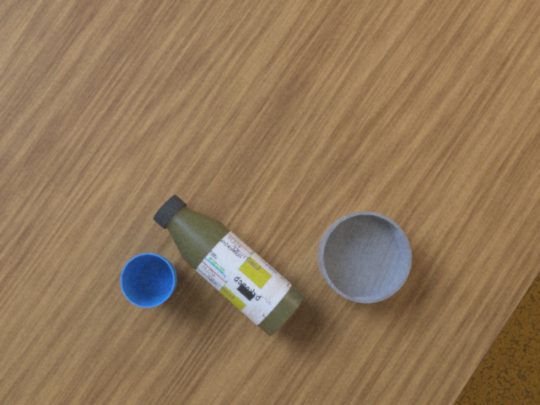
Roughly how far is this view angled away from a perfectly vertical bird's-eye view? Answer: Around 4°
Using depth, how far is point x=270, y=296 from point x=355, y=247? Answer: Around 96 mm
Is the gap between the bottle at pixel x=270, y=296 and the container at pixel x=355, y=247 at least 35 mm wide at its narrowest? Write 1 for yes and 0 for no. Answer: 0
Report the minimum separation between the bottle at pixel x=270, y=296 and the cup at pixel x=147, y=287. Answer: Around 10 mm
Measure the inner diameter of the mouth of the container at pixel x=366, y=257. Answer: Around 74 mm
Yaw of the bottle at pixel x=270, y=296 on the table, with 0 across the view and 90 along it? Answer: Around 41°
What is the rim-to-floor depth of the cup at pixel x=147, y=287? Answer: Around 40 mm
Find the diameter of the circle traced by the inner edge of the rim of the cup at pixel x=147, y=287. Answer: Around 44 mm
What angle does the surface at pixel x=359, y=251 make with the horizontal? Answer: Around 0°
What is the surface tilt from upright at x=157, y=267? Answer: Around 90°
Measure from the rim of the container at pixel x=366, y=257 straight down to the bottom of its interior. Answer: Around 29 mm
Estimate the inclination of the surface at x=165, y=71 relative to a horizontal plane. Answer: Around 0°
